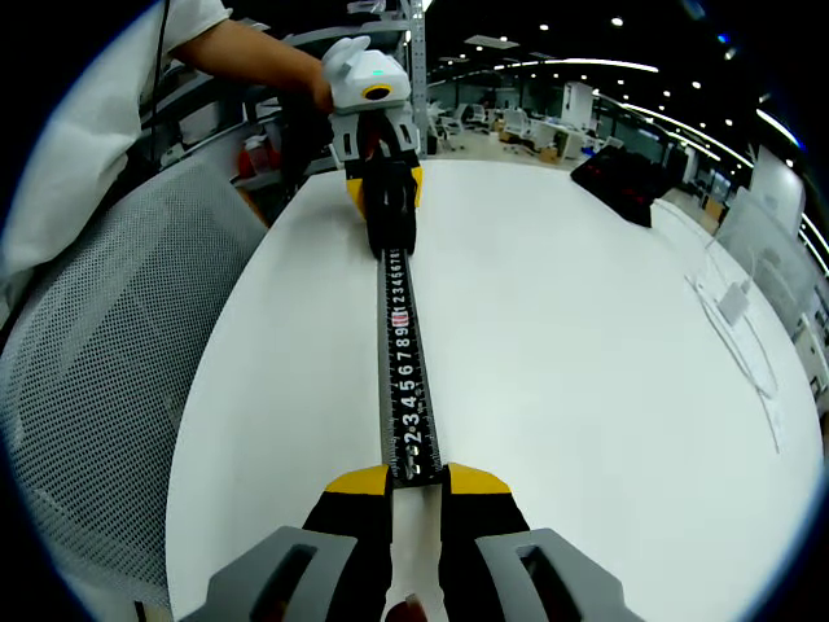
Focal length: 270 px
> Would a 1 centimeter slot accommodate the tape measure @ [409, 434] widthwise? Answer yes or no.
no
